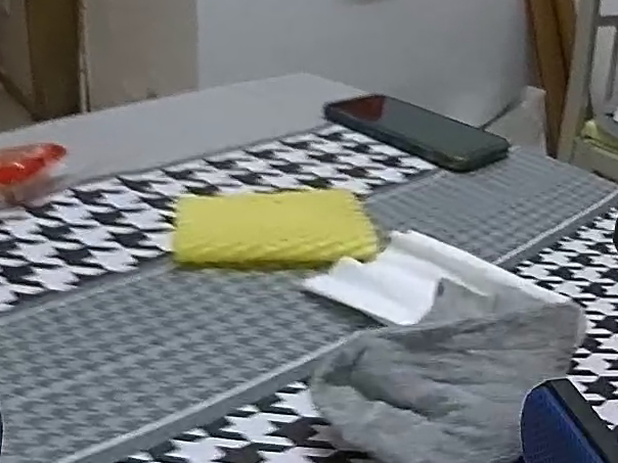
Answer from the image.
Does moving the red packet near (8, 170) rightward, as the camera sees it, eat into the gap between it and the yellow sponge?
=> yes
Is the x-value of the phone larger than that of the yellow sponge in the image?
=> yes
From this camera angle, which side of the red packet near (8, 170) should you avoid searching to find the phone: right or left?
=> left
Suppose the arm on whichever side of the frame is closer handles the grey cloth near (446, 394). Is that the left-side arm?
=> no
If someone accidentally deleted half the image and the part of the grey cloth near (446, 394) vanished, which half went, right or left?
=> right
